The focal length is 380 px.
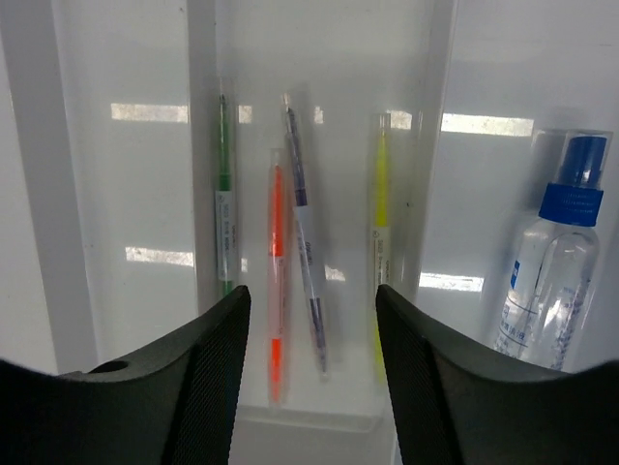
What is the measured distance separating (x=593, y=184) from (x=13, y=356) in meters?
0.336

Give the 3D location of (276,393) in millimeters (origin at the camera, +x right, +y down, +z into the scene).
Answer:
(-25, 93, 228)

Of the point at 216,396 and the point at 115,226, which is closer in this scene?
the point at 216,396

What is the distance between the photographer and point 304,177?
0.614 feet

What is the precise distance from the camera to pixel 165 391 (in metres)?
0.066

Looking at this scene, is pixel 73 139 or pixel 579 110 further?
pixel 73 139

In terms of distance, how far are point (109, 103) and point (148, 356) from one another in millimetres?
156

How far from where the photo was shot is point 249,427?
0.780ft

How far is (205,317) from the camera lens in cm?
10.9

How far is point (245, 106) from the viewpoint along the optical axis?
0.597 ft

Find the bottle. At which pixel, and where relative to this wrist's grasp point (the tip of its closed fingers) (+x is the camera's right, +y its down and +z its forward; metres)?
(547,281), offset (0.110, 0.002, 0.028)

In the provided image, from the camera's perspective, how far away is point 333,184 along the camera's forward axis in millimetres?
191

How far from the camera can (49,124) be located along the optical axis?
19.2 centimetres

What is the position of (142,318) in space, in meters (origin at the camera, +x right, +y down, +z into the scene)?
(-0.102, 0.047, 0.222)

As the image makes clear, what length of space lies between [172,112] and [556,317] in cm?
21.0

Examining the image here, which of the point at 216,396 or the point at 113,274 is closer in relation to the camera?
the point at 216,396

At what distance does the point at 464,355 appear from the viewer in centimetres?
8.1
